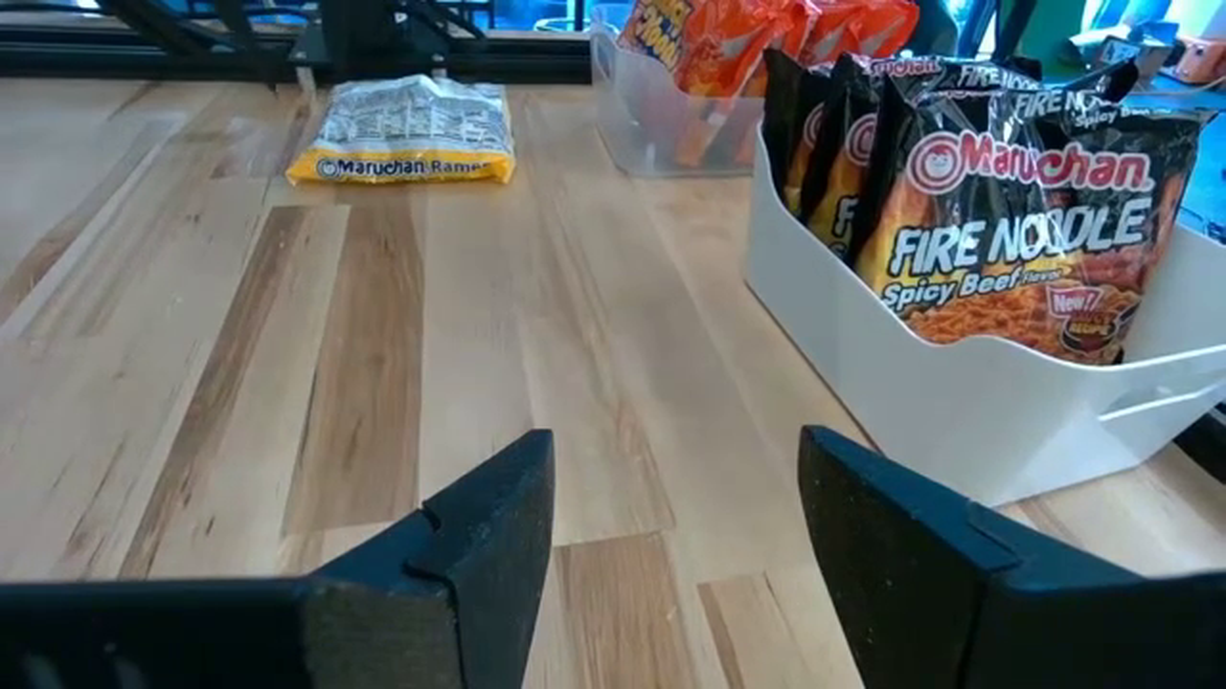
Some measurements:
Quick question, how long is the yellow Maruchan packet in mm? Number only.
120
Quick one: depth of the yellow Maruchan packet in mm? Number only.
394
